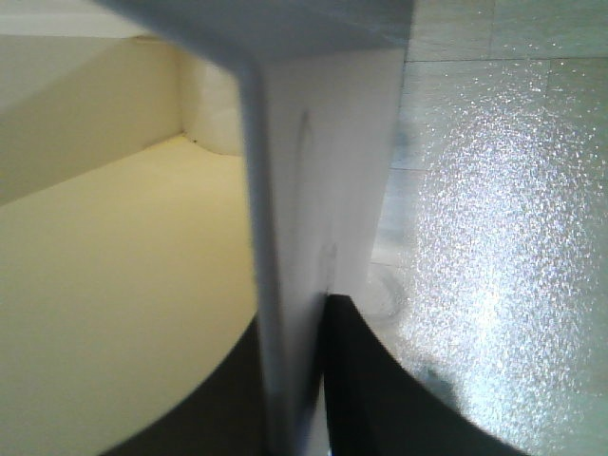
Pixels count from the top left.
closer to viewer pixel (296,122) vs pixel (397,229) - Pixel (296,122)
pixel (263,410) camera depth - 6.9 cm
deeper object, pixel (292,409) vs pixel (591,20) - Pixel (591,20)
depth at pixel (423,289) - 61.3 cm
line length pixel (397,229) to pixel (292,409) - 52.7 cm
distance camera to pixel (132,241) - 32.6 cm
